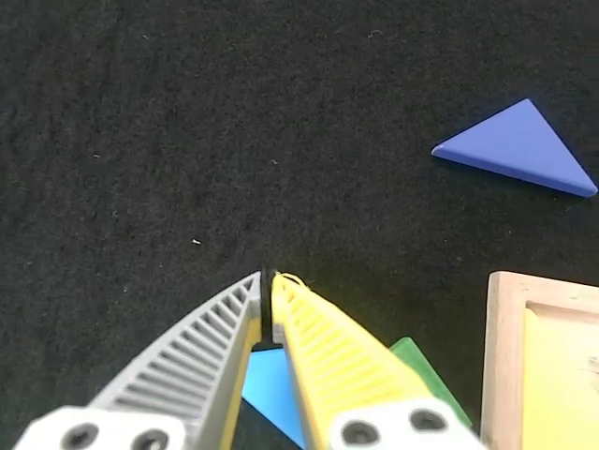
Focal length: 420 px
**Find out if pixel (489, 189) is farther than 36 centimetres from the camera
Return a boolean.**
False

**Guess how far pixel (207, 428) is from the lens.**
7.8 centimetres.

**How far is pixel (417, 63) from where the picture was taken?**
19.0 centimetres.

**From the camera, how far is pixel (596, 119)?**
18.5 centimetres.

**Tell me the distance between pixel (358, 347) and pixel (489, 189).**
10.9 centimetres.

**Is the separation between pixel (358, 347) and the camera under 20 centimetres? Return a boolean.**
True

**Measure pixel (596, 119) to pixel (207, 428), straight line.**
20.1 centimetres.

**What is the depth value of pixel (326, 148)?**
17.7 centimetres.

